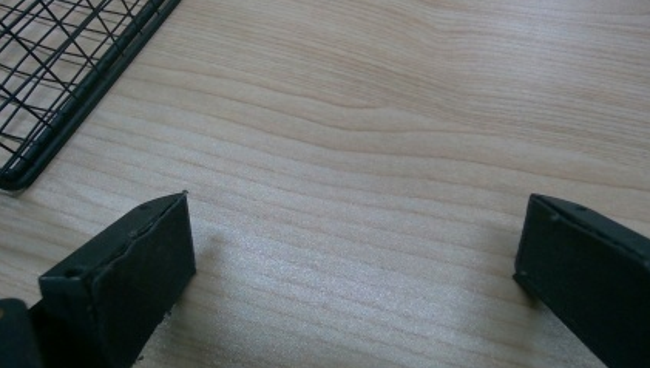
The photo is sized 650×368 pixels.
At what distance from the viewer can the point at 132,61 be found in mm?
132

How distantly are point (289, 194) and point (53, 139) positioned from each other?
0.276 feet

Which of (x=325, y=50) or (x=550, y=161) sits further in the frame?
(x=325, y=50)

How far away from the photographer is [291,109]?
121 millimetres

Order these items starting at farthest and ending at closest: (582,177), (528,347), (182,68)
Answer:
(182,68) > (582,177) > (528,347)

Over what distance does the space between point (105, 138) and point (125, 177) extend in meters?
0.019

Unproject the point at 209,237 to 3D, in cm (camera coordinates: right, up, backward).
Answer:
(-3.5, -1.6, -10.0)

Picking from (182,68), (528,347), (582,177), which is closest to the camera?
(528,347)

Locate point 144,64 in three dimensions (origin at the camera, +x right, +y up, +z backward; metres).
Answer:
(-0.071, 0.047, -0.132)

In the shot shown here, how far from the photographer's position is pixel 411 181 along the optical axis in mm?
108

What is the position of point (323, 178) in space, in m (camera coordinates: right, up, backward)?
(0.000, 0.002, -0.109)

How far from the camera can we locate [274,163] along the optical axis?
11.1 cm

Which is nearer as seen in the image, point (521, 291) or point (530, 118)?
point (521, 291)

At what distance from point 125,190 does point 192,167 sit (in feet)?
0.071

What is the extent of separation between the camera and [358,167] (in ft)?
0.362

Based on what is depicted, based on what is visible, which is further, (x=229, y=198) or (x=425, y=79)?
(x=425, y=79)

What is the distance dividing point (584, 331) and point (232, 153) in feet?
0.338

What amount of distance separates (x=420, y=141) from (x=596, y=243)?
61 mm

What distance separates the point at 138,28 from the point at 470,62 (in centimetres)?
13.5

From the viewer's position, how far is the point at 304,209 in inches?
4.09

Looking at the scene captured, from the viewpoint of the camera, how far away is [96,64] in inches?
4.96

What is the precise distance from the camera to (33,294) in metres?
0.091

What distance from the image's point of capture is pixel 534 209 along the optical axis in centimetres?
7.6
